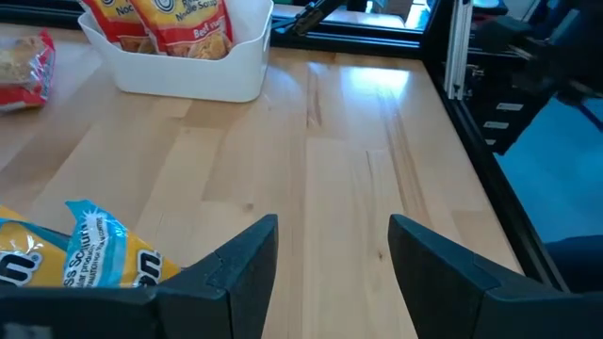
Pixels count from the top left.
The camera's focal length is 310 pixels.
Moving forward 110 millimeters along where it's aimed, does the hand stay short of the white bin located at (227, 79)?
Yes

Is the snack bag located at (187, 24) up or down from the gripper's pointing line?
up

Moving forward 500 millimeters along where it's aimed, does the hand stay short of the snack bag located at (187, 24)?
No

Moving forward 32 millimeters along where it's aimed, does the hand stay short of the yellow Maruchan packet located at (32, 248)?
No

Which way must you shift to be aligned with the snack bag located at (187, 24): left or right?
left

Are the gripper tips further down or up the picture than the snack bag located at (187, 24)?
Down

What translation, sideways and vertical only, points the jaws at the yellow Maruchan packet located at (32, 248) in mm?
132 to the left, 23 down

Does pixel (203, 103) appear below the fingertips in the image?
No

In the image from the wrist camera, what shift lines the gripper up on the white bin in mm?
99 to the left, 37 up

